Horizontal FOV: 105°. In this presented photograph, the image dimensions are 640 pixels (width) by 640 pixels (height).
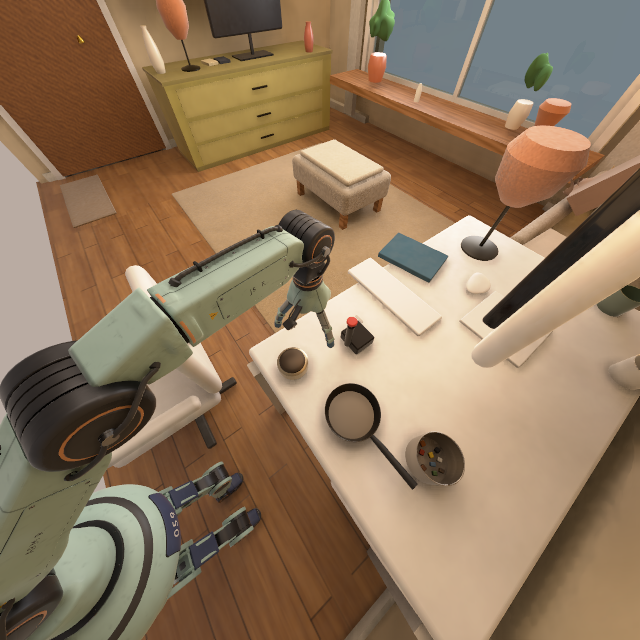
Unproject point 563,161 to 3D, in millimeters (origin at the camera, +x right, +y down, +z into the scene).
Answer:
(802, -522, 798)

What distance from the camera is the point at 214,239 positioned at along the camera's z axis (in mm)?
2400

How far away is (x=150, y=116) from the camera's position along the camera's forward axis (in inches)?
122.67

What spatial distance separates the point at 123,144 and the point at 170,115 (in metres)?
0.895

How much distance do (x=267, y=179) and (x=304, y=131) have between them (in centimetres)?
128.4

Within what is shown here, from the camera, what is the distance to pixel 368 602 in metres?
1.103

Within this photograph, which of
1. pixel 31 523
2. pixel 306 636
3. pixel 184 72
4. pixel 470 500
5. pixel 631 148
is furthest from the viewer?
pixel 184 72

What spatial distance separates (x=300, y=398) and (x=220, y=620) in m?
1.147

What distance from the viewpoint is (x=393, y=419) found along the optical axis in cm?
80.8

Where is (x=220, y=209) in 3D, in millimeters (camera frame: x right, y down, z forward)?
(-1095, -1216, 2664)

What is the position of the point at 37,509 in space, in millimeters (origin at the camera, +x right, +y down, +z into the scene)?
(-296, 198, 254)

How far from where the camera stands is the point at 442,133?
10.419 feet

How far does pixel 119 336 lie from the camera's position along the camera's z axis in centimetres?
24.3

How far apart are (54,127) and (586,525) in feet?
16.654

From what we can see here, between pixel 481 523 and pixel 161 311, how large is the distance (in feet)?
3.047

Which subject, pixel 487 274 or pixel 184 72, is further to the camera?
pixel 184 72

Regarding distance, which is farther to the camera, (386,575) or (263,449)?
(263,449)

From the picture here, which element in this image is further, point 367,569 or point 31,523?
point 367,569

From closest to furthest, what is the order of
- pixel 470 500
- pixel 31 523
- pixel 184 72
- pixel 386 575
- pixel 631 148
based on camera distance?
pixel 31 523 → pixel 470 500 → pixel 386 575 → pixel 631 148 → pixel 184 72

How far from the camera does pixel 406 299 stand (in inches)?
41.38

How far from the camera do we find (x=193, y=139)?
2.869m

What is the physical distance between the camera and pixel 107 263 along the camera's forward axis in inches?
88.65

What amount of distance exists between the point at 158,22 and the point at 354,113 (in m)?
2.625
